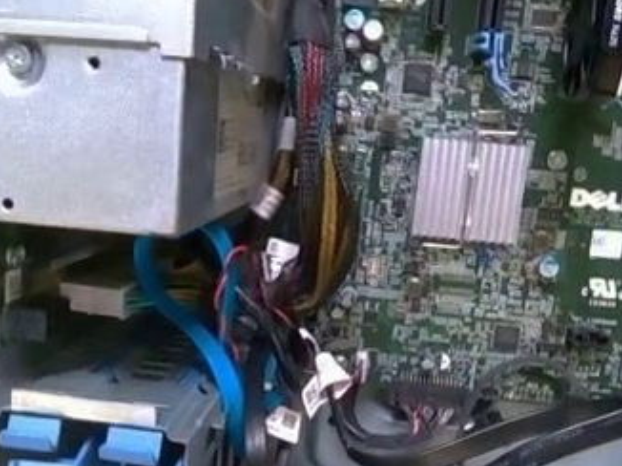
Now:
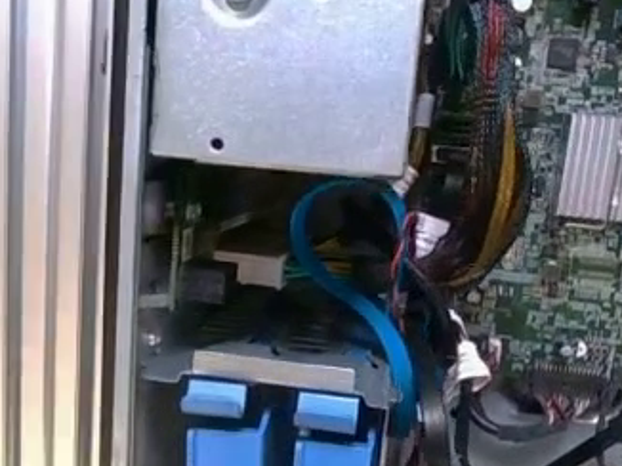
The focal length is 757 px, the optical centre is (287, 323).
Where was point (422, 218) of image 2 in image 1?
[274, 243]
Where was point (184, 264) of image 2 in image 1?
[7, 305]
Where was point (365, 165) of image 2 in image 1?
[142, 223]
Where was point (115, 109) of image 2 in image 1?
out of view
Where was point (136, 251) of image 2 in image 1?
out of view
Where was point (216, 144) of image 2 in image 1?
[7, 203]
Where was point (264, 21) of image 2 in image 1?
[41, 91]
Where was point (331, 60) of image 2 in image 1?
[104, 127]
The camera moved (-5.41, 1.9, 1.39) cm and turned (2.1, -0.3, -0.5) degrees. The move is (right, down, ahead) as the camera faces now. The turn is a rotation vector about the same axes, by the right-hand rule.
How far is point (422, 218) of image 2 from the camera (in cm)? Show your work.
Match in image 1: (274, 243)
Lens distortion: small
With the camera's turn undone = (274, 243) rotated by (-2.1, 0.3, 0.5) degrees = (279, 271)
Shift in x = 279 - 422 = -143 px
Pixels from centre = 279 - 287 = -8 px
Depth = (focal length · move right - pixels from centre · move ahead) / shift = (757 · (-5.41) - (-8) · 1.39) / (-143) = (-4095.37 - (-11.12)) / (-143) = -4084.25 / (-143) = 28.6 cm
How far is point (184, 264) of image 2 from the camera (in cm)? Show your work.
Match in image 1: (7, 305)
Lens distortion: small
With the camera's turn undone = (7, 305) rotated by (-2.1, 0.3, 0.5) degrees = (12, 330)
Shift in x = 12 - 184 = -172 px
Pixels from centre = 12 - 287 = -275 px
Depth = (focal length · move right - pixels from centre · move ahead) / shift = (757 · (-5.41) - (-275) · 1.39) / (-172) = (-4095.37 - (-382.25)) / (-172) = -3713.12 / (-172) = 21.6 cm
